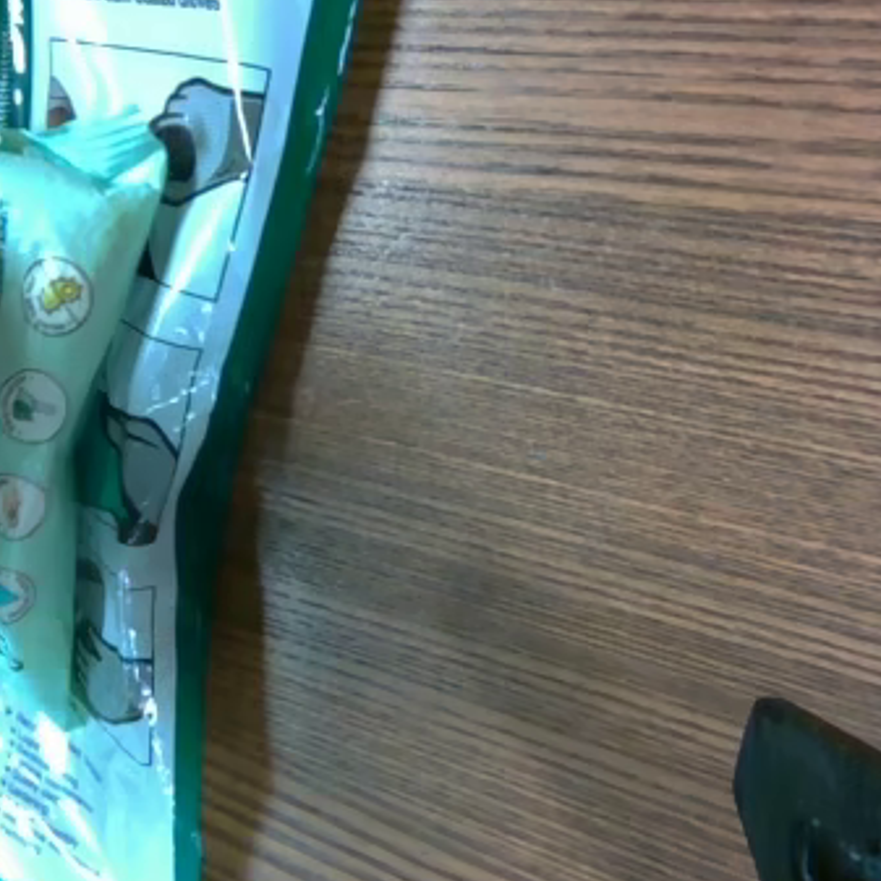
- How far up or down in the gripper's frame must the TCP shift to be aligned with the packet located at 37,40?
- 7.1 centimeters up
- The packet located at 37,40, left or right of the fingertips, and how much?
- 5.4 centimeters left
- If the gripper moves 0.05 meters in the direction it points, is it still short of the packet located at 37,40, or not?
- yep
